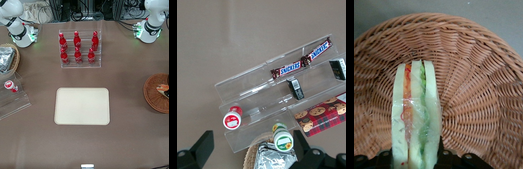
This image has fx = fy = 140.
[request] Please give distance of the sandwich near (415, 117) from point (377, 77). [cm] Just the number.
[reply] 12.4
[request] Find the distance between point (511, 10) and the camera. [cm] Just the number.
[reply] 20.5
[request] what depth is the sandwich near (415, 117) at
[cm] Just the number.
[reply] 12.6
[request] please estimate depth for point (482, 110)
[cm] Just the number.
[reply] 21.8
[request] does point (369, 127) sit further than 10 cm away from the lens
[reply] yes
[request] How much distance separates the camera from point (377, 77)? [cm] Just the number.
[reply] 21.6
